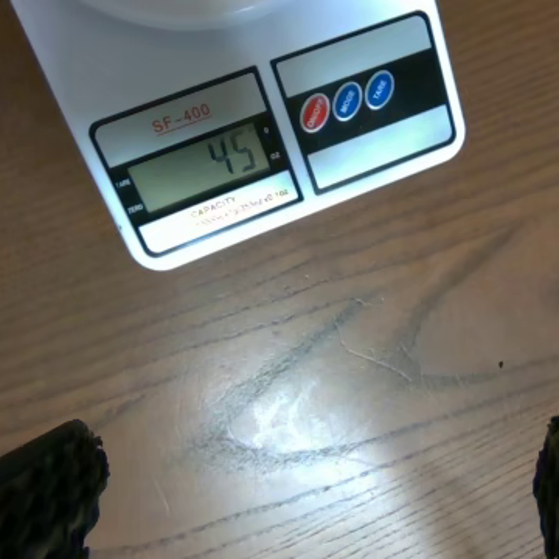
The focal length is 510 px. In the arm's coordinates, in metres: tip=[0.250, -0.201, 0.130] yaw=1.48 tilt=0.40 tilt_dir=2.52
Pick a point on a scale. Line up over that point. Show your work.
Scale: at (368, 148)
Where the gripper would land: (258, 320)
Error right in the image ≈ 0.044 m
Error up in the image ≈ 0.075 m
Image right, in the arm's axes = (cos(yaw), sin(yaw)) = (cos(1.48), sin(1.48)) = (0.091, 0.996)
Image up, in the arm's axes = (-sin(yaw), cos(yaw)) = (-0.996, 0.091)
Move = error right * image right + error up * image up = 0.044 * (0.091, 0.996) + 0.075 * (-0.996, 0.091) = (-0.071, 0.051) m
Target = tip + move = (0.250, -0.201) + (-0.071, 0.051) = (0.179, -0.150) m
Distance to move = sqrt((-0.071)^2 + 0.051^2) = 0.087 m
Lined up already (within 0.02 m)? 0.087 >= 0.02, so no
